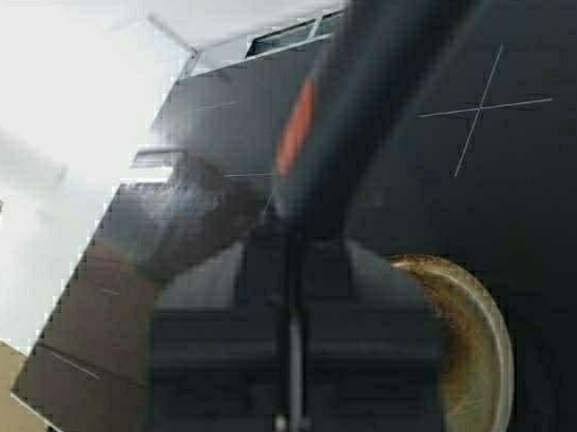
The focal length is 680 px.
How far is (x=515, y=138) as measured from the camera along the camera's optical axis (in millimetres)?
492

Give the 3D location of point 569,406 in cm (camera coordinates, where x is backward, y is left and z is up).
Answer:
(-37.5, -15.6, -10.6)

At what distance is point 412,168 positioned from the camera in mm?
555

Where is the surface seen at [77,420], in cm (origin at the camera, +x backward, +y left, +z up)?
(-75.0, 22.7, -22.2)

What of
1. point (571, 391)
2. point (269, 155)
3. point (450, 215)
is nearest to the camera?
point (571, 391)

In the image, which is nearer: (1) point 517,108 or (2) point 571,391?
(2) point 571,391

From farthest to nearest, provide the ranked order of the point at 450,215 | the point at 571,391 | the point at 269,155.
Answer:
the point at 269,155 > the point at 450,215 > the point at 571,391

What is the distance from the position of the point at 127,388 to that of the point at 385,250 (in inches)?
13.22

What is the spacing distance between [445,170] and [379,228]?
0.235 ft

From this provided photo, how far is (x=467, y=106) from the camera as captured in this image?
54.2cm

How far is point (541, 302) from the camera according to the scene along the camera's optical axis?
0.41 m

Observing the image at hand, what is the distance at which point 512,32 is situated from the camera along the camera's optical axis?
1.789ft

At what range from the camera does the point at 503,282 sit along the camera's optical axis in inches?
17.43

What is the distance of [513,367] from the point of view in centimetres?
40.5

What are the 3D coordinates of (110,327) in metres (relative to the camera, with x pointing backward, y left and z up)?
(-0.802, 0.207, -0.129)

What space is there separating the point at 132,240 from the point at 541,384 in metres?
0.60

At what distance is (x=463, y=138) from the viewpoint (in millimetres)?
529

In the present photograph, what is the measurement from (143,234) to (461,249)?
19.61 inches

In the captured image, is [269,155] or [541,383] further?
[269,155]

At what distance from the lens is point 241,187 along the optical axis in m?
0.74

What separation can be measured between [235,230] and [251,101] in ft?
0.61

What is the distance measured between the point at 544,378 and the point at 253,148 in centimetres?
44.6

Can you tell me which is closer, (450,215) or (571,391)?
(571,391)
